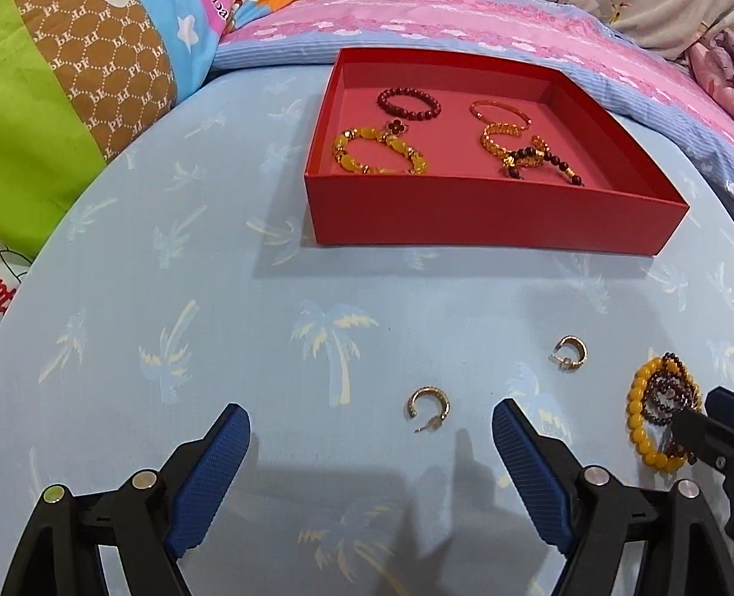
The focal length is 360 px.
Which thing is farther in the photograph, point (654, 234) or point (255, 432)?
point (654, 234)

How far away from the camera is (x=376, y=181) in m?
0.162

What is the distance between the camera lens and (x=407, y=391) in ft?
0.500

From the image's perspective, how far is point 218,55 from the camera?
0.386 metres

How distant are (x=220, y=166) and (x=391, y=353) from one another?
20.6 centimetres

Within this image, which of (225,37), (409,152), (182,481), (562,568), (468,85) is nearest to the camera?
(182,481)

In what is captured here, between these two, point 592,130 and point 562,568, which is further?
point 592,130

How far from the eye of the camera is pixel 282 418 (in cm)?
14.6

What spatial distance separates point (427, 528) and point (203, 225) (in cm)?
21.4

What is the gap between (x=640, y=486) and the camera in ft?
0.380

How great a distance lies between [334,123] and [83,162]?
234 mm

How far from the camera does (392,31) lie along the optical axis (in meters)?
0.388

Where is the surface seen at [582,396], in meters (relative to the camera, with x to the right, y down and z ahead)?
(0.104, 0.047, 0.146)

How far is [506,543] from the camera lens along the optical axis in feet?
0.364

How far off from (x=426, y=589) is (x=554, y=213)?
7.48 inches

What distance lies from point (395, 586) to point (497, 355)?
0.370 ft

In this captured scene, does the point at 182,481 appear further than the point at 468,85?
No

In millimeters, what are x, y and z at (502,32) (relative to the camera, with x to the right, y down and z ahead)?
(226, -448, 447)

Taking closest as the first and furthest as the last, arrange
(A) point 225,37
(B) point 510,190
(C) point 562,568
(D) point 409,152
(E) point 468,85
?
1. (C) point 562,568
2. (B) point 510,190
3. (D) point 409,152
4. (E) point 468,85
5. (A) point 225,37

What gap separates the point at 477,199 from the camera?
0.169 metres

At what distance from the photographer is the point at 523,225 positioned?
0.597 ft

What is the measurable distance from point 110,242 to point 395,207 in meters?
0.202

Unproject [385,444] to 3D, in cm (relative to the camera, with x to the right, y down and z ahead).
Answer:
(0.8, 6.0, 13.9)
